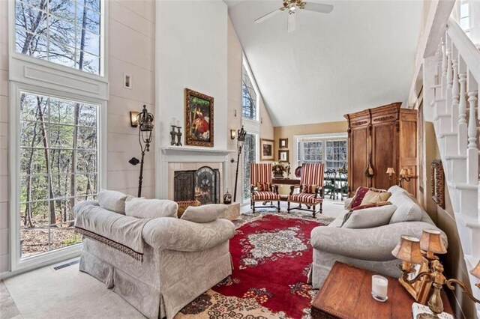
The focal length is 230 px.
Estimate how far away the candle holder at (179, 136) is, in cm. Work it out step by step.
Opposite edges: (179, 126), (179, 146)
True span ~ 36.2 cm
Span in pixels = 146 - 126 = 20 px
Distance from the camera = focal length * true span / span in pixels = 230 * 36.2 / 20 = 416.3 cm
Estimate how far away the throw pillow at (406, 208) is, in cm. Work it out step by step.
Opposite edges: (391, 217), (422, 217)
True span ~ 26.8 cm
Span in pixels = 422 - 391 = 31 px
Distance from the camera = focal length * true span / span in pixels = 230 * 26.8 / 31 = 198.8 cm
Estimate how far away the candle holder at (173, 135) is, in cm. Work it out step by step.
Opposite edges: (172, 125), (172, 145)
True span ~ 37.4 cm
Span in pixels = 145 - 125 = 20 px
Distance from the camera = focal length * true span / span in pixels = 230 * 37.4 / 20 = 430.1 cm
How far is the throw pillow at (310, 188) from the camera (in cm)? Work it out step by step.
Opposite edges: (301, 188), (318, 189)
True span ~ 38.3 cm
Span in pixels = sqrt((318 - 301)**2 + (189 - 188)**2) = 17 px
Distance from the camera = focal length * true span / span in pixels = 230 * 38.3 / 17 = 518.2 cm
